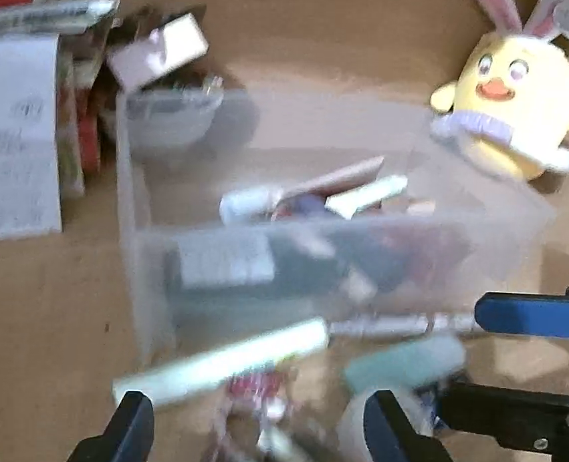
Would you say the pale green tube seen at (227,364) is behind the yellow bunny plush seen at (515,109), depth-wise, from the camera's view?
No
Would you say pixel (366,219) is behind the small bowl seen at (169,120), depth-wise, from the camera's view?
No
Would you say pixel (279,414) is behind pixel (561,81), depth-wise, from the camera's view?
No
Would you say pixel (130,122) is behind pixel (467,228), depth-wise, from the camera's view?
Yes
Would you say pixel (429,277) is behind pixel (312,280), depth-wise, from the camera's view?
Yes
